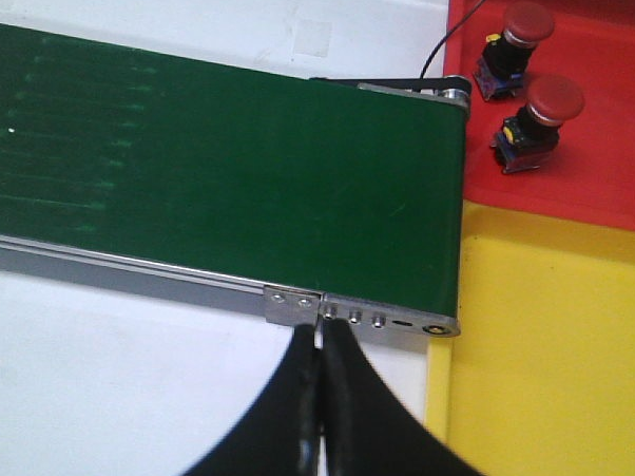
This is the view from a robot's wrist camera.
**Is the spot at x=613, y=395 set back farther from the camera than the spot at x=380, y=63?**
No

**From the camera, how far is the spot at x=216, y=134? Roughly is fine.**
Approx. 33 centimeters

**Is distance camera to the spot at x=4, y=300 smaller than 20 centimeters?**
No

